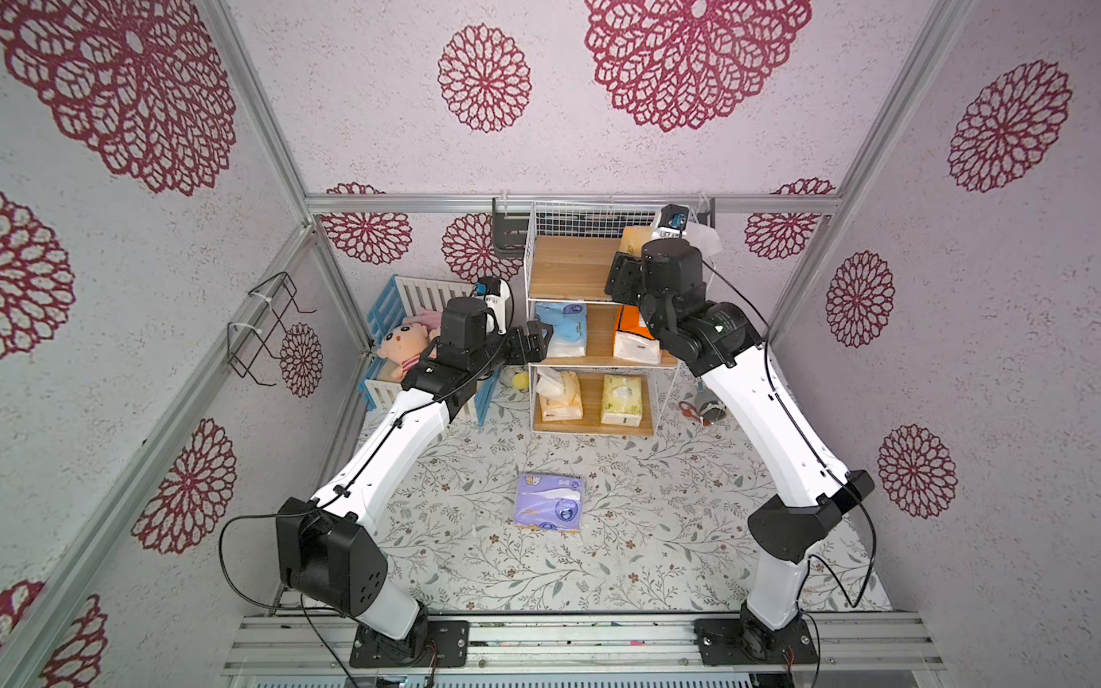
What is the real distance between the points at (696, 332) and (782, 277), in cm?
82.3
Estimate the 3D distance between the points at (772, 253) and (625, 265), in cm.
68.7
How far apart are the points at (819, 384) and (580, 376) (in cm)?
61.2
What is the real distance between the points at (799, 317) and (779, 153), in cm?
45.9
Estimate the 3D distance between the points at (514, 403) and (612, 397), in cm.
25.7
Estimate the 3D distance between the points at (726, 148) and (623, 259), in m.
0.484
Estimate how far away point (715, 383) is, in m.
0.492
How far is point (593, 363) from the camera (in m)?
0.858
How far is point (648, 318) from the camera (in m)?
0.547
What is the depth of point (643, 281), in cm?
53.1
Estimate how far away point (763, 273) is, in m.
1.129
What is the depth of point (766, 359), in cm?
48.2
